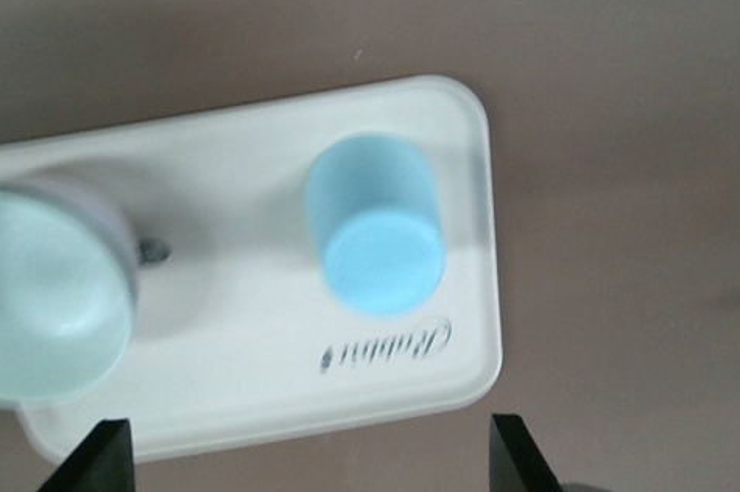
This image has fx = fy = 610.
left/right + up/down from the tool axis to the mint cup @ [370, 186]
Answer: 0.7 inches right / 2.3 inches up.
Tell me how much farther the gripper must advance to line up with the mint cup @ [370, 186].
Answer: 4.8 inches.
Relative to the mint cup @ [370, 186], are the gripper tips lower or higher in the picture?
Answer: Lower.
